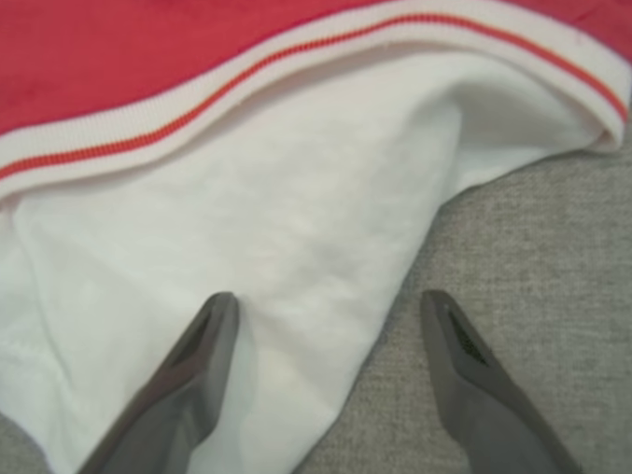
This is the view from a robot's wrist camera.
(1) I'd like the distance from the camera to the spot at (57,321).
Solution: Roughly 10.6 cm
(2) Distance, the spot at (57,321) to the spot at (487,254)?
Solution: Roughly 9.9 cm
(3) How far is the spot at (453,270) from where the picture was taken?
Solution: Roughly 9.8 cm
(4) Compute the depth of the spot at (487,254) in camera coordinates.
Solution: Roughly 9.7 cm
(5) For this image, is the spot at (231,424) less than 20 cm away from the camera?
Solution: Yes
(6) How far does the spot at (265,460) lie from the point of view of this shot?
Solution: Roughly 9.3 cm
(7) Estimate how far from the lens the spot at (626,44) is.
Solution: Roughly 9.7 cm
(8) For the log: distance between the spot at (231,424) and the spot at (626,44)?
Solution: Roughly 11.5 cm
